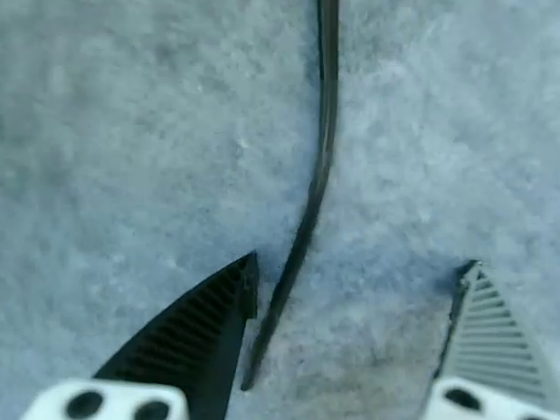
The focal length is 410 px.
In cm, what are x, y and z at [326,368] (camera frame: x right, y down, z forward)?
(1.5, 5.0, 13.0)

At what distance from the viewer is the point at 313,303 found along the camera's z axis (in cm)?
12.1

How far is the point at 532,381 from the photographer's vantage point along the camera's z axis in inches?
3.10

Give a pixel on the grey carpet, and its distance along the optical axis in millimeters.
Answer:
(127, 129), 106 millimeters

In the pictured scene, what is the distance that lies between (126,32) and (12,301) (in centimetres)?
9.0

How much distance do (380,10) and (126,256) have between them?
93 millimetres

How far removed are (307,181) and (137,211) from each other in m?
0.048

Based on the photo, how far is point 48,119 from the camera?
0.106 m

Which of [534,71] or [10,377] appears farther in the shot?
[10,377]

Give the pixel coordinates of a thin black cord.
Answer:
(321, 173)

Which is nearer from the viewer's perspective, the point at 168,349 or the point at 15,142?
the point at 168,349

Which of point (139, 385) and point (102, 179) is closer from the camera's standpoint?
point (139, 385)

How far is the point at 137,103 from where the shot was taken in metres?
0.104

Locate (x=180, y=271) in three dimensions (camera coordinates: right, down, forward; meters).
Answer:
(-0.029, 0.018, 0.120)

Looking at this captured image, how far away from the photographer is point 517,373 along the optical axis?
81 mm

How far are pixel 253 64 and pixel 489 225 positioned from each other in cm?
7.4

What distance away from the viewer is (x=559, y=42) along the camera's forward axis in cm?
9.3

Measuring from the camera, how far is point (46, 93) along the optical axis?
10.4cm

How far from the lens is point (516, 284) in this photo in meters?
0.115
